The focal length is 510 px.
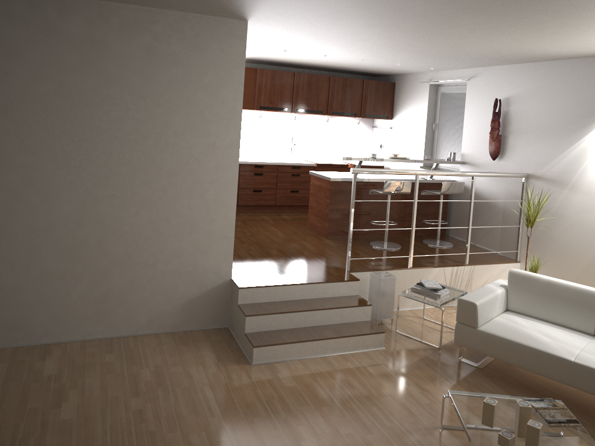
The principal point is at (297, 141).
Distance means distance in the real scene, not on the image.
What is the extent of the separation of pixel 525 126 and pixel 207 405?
4645 mm

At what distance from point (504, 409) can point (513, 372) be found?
117cm

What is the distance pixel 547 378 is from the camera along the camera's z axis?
3.73 m

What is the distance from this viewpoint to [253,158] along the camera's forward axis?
8.36 m

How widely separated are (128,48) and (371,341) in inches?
127

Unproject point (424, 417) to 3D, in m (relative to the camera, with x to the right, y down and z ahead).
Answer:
(0.86, 1.87, 3.44)

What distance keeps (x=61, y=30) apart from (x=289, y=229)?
394cm

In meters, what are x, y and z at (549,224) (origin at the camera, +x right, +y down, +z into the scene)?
(2.80, 0.92, 5.65)

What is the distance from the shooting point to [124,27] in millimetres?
4184

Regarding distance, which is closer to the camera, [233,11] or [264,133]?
[233,11]

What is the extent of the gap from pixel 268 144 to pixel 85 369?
16.9 ft

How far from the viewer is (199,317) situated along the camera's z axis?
4593 millimetres

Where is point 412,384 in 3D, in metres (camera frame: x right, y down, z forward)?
(0.88, 1.85, 3.88)

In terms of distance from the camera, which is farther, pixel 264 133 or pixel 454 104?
pixel 264 133

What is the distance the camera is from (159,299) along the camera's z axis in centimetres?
445

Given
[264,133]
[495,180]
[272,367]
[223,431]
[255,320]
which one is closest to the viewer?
[223,431]

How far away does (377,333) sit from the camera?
4.43m

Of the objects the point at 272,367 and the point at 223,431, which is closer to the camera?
the point at 223,431

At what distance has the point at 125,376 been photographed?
12.2 feet

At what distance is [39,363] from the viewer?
381 centimetres

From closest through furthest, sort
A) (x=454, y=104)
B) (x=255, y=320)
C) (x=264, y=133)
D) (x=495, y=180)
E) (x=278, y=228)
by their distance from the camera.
(x=255, y=320) → (x=495, y=180) → (x=278, y=228) → (x=454, y=104) → (x=264, y=133)

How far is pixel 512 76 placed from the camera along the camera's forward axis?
6255 millimetres

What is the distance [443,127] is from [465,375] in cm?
422
